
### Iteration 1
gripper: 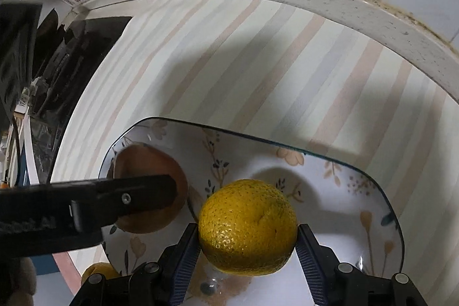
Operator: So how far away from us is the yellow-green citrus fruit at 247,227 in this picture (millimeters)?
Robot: 93 mm
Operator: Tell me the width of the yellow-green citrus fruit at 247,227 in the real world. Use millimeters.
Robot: 52 mm

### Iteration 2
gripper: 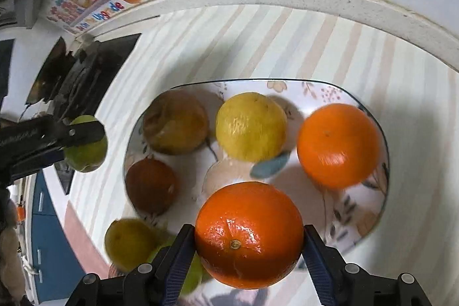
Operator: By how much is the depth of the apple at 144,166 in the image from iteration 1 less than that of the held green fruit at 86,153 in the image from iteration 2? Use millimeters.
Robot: 22 mm
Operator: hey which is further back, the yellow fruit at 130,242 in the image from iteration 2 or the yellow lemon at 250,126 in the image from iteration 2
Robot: the yellow fruit
